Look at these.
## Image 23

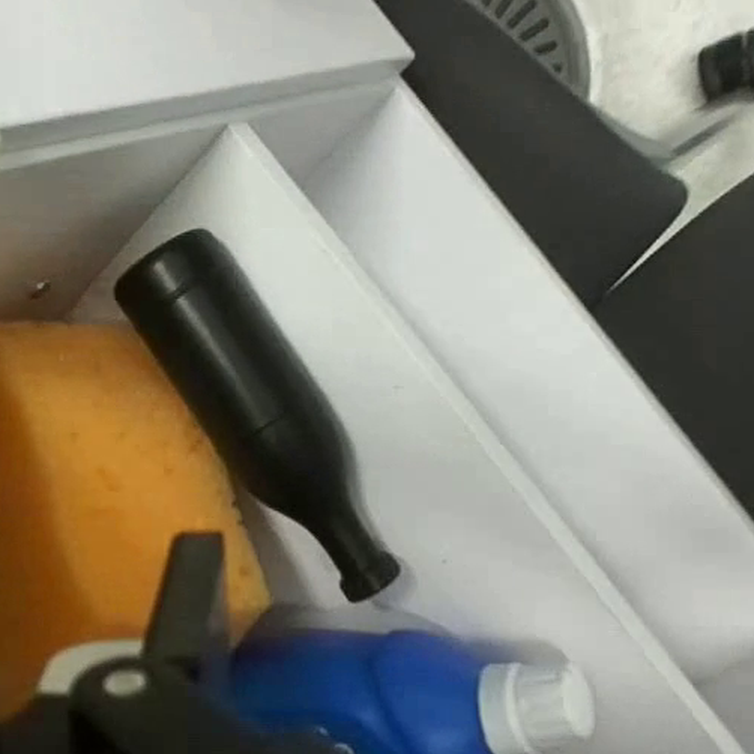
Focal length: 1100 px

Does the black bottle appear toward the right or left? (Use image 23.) Left.
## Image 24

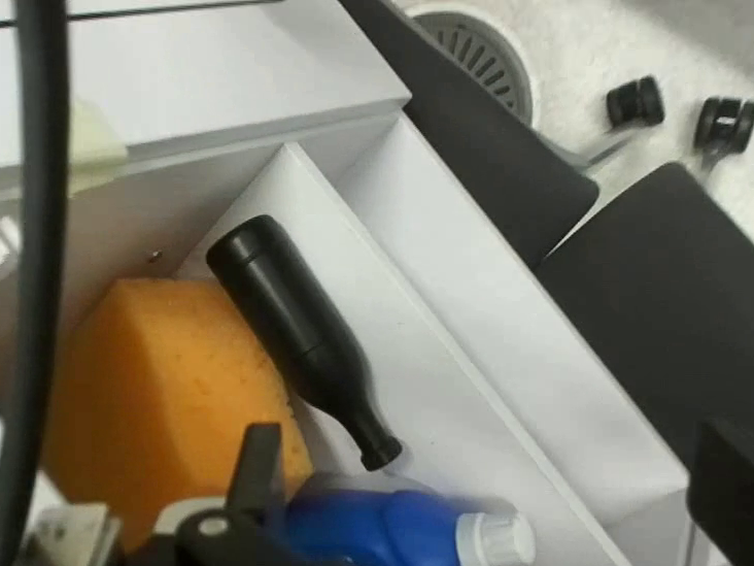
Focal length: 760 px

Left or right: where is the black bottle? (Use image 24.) Left.
